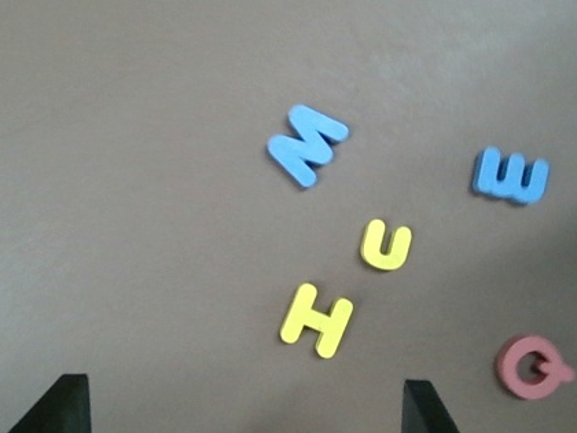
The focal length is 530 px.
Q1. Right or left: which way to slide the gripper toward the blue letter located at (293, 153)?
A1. Right.

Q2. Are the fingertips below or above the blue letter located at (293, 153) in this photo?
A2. Below.

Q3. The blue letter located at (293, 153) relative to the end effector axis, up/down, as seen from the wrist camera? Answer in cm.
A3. Up: 7.8 cm.

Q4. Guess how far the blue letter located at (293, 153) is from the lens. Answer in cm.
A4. 27.7 cm.

